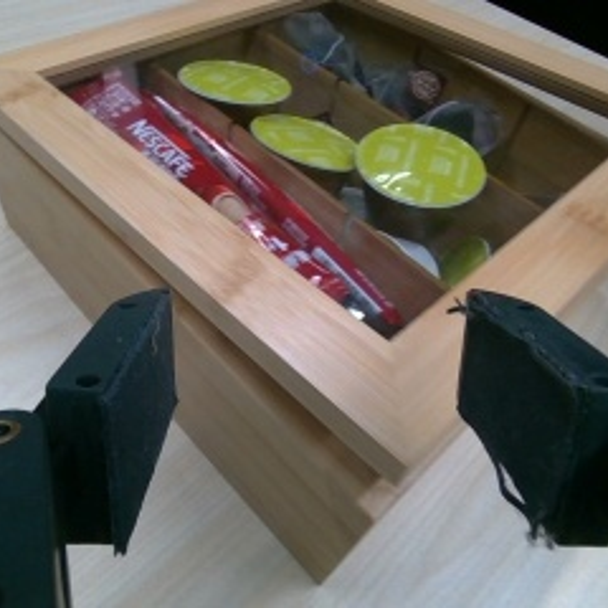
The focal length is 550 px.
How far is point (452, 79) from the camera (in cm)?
29.5
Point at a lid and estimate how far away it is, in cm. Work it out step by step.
Location: (421, 165)
Opposite edges: (358, 165), (482, 165)
Size in pixels = 482 − 358 = 124 px
Real size ≈ 5.2 cm
Distance from the camera = focal length × real size / size in pixels = 550 × 5.2 / 124 = 23.1 cm
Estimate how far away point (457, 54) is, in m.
0.290
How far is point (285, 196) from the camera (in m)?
0.216
